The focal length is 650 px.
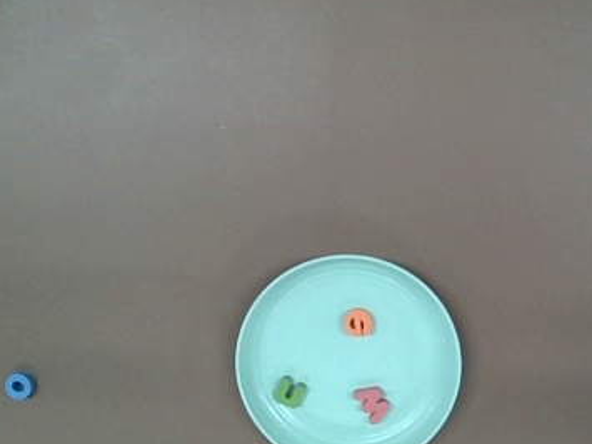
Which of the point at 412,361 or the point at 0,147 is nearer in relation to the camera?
the point at 412,361

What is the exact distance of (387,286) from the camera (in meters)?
0.563

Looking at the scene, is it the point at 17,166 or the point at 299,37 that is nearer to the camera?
the point at 299,37

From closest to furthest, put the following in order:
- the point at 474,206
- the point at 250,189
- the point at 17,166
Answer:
the point at 474,206 → the point at 250,189 → the point at 17,166

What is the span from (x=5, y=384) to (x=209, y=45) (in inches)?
14.64

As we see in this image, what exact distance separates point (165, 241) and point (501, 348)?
0.318 m

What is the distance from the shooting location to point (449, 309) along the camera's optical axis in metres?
0.564

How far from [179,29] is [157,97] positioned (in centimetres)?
6.2

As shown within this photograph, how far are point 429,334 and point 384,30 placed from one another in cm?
26.6

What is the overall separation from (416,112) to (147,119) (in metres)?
0.237

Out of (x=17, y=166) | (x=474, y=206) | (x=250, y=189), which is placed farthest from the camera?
(x=17, y=166)

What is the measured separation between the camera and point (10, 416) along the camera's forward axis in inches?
25.72

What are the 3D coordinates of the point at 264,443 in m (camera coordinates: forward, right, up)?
(0.611, -0.029, -0.208)

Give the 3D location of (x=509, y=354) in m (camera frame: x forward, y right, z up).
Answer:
(0.558, 0.192, -0.120)

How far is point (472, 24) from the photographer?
0.535 m

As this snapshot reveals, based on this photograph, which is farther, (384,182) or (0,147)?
(0,147)

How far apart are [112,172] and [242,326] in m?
0.182

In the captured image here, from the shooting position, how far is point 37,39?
1.991 feet

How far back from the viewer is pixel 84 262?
62.3cm

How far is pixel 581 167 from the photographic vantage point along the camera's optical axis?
1.738 ft

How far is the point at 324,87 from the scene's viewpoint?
0.564 meters

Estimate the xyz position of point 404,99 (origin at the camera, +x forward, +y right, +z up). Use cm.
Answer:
(55.2, 9.4, 10.6)

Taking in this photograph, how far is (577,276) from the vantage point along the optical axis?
540 mm
